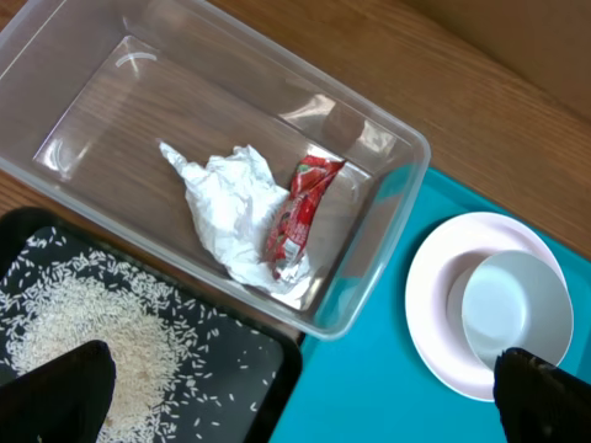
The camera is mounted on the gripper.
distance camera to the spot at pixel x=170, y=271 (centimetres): 37
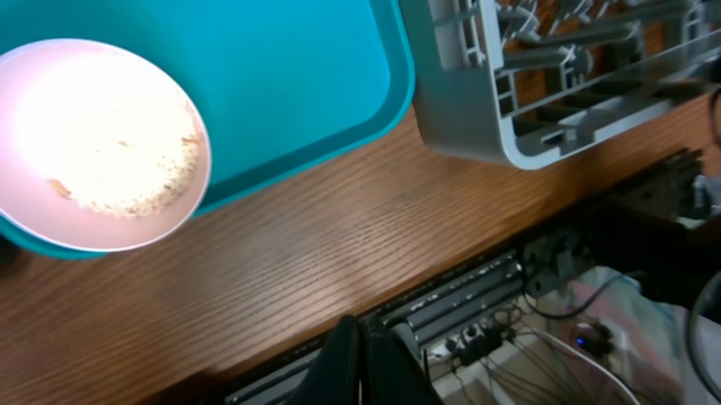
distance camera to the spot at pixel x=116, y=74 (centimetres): 22
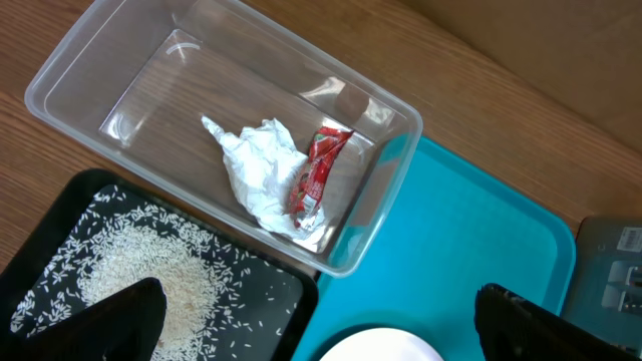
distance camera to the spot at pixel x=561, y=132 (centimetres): 49
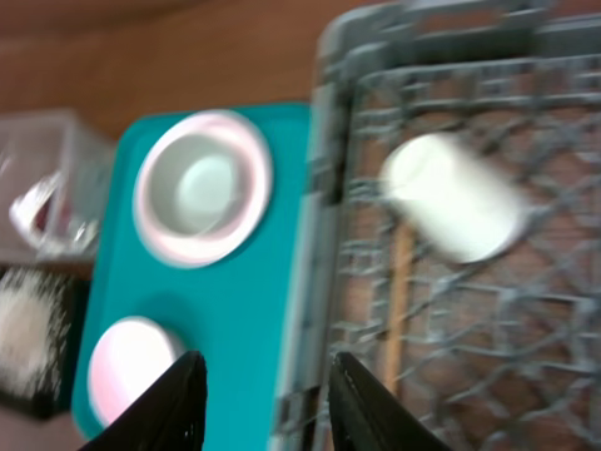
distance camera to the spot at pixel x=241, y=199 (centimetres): 46
